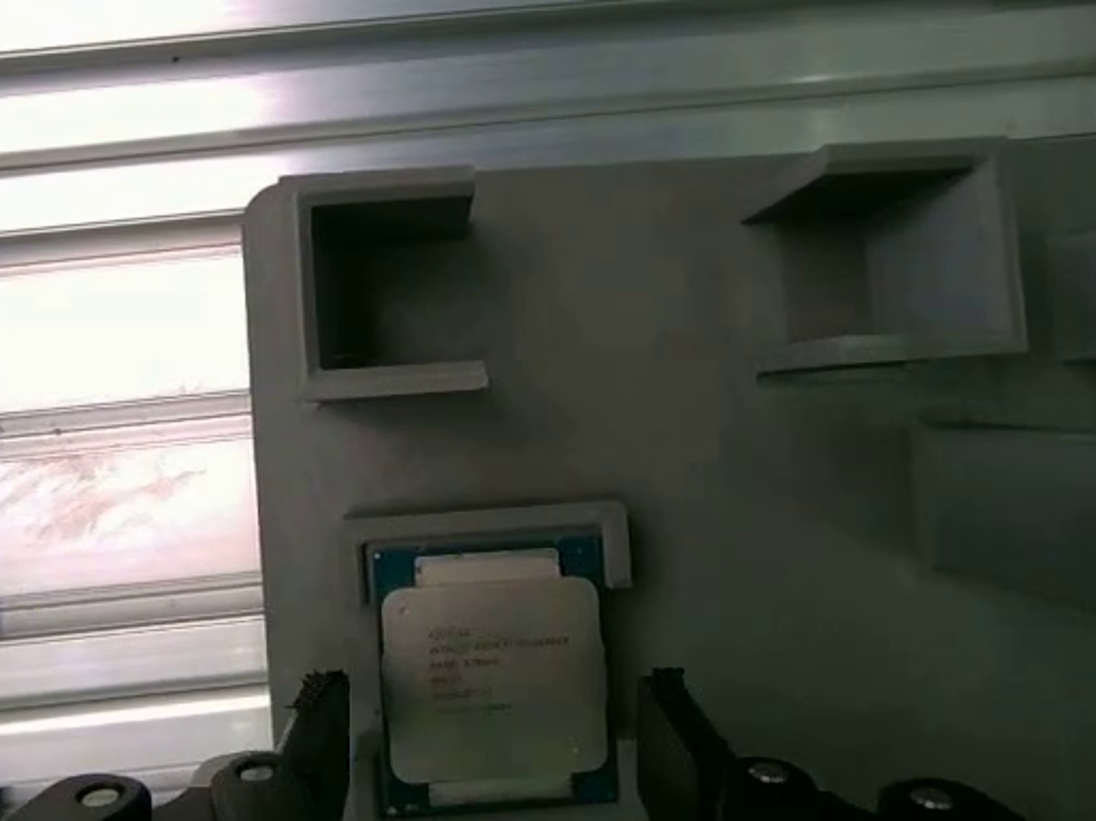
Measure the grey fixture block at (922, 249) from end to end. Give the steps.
Physical size ≈ 4.6 cm
Edge pixels: (778, 262), (1016, 242)
Apparent size = √((1016 − 778)² + (262 − 242)²) = 239 px
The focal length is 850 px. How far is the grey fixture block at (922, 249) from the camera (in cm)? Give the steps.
Depth = focal length × physical size ÷ apparent size = 850 × 4.6 ÷ 239 = 16.4 cm
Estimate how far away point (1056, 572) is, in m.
0.15
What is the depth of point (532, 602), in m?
0.17
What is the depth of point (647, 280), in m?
0.18
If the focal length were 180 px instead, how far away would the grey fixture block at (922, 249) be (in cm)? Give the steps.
Depth = focal length × physical size ÷ apparent size = 180 × 4.6 ÷ 239 = 3.5 cm
